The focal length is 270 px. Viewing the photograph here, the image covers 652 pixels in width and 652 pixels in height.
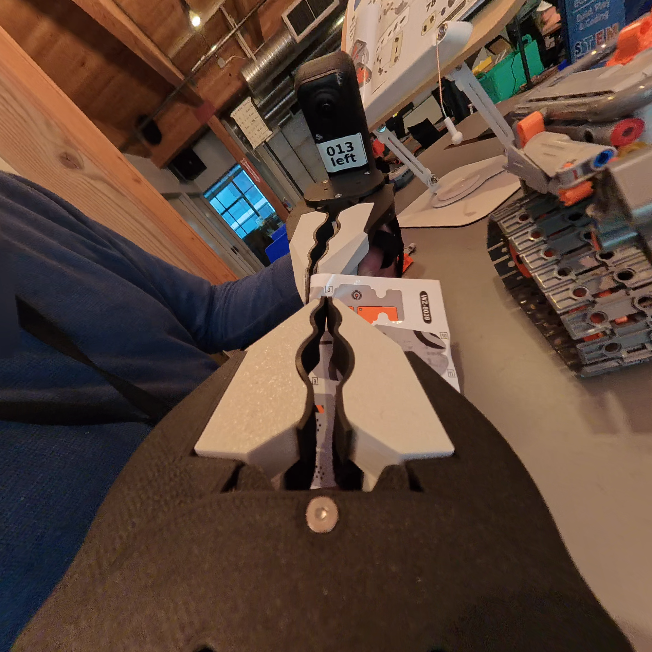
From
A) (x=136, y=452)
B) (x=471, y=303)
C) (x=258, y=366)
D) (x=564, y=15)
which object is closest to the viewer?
(x=136, y=452)

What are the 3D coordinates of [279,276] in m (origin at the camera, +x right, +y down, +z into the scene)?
(-0.066, -0.070, 0.387)

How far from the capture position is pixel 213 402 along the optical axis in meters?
0.075

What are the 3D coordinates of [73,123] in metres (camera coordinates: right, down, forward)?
(-0.631, -0.507, 0.685)

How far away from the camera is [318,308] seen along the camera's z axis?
4.75 inches

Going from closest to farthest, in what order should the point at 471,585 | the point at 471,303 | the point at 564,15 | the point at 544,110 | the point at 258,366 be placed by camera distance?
the point at 471,585 < the point at 258,366 < the point at 544,110 < the point at 471,303 < the point at 564,15

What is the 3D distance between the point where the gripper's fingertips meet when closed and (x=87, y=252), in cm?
29.6

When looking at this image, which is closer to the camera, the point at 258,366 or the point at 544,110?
the point at 258,366

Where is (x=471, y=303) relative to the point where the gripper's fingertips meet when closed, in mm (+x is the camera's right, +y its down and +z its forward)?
(125, -5, 83)

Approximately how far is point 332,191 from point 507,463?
0.767 feet

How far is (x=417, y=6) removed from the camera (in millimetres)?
295

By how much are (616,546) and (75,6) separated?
13.799 feet

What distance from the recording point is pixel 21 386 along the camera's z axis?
19.1 centimetres

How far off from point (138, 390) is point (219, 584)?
0.248 meters

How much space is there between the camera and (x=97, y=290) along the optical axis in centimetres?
26.4

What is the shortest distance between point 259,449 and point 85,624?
1.34 inches

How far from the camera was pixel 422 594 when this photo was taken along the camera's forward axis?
4.1 centimetres

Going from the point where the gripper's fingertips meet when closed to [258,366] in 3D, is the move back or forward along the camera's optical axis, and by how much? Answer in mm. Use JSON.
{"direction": "back", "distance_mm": 65}

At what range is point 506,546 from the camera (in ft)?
0.151

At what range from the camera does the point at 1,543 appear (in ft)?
0.493

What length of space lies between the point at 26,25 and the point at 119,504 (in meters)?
4.025

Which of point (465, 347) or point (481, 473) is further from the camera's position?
point (465, 347)

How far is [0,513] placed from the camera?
0.503ft

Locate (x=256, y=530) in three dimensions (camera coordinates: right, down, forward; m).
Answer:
(-0.012, 0.035, 0.047)

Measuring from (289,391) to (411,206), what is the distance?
20.67 inches

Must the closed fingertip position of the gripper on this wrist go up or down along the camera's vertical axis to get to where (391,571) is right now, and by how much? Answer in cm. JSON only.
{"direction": "down", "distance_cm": 5.3}

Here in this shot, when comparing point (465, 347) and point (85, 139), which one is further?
point (85, 139)
